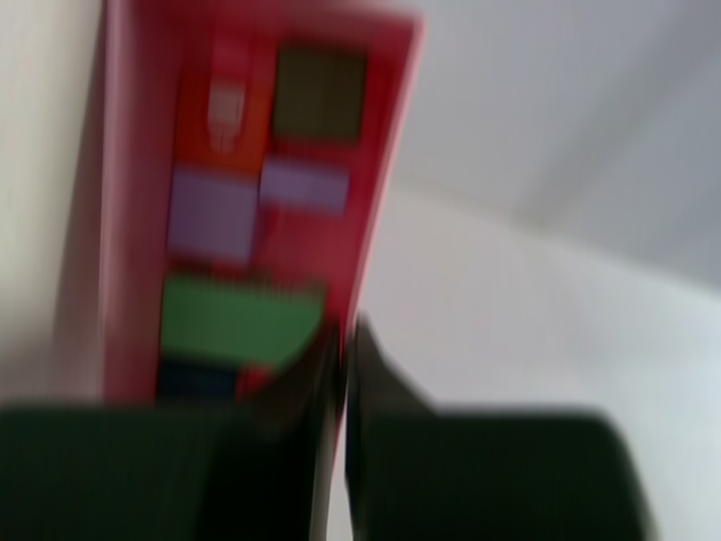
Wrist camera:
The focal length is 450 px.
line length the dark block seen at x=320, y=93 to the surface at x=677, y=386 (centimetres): 68.6
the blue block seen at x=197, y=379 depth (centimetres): 16.6
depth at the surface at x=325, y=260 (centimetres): 17.6
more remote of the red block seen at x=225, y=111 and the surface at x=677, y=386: surface at x=677, y=386
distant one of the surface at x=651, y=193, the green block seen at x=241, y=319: surface at x=651, y=193
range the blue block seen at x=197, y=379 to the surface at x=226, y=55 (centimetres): 11.3
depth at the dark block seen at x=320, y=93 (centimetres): 14.4
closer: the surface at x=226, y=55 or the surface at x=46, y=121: surface at x=46, y=121
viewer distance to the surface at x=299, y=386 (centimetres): 8.8
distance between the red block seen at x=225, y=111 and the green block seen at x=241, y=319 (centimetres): 7.1
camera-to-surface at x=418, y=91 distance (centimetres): 54.2
